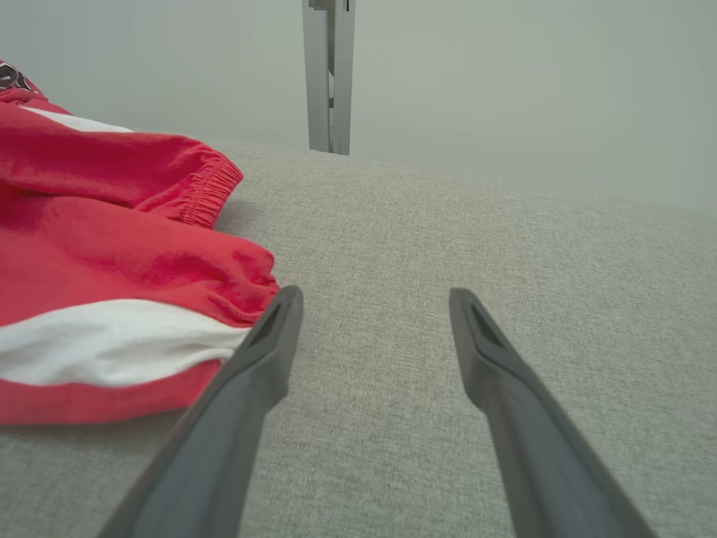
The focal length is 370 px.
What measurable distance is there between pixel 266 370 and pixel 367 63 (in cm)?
61.9

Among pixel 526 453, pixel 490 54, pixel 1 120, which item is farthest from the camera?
pixel 490 54

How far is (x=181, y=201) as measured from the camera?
0.21m

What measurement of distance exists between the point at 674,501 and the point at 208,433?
0.18 meters

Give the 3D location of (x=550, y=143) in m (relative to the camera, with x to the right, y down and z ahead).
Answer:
(0.322, -0.211, 0.607)

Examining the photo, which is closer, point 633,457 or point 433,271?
point 633,457

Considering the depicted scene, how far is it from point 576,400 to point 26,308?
24.6 cm

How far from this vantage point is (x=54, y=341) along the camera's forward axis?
123mm

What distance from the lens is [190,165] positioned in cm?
23.2

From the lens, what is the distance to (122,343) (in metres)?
0.12

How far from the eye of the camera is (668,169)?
0.59m

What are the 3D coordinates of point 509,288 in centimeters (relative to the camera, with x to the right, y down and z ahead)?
(9.3, 1.2, 22.4)

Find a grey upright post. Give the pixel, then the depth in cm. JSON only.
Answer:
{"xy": [320, 74], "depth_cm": 61.2}

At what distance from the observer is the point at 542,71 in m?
0.54

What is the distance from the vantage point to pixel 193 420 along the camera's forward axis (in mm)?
64

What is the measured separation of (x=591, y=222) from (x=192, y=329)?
1.024ft

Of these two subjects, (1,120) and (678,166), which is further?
(678,166)

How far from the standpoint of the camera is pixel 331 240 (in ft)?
0.81
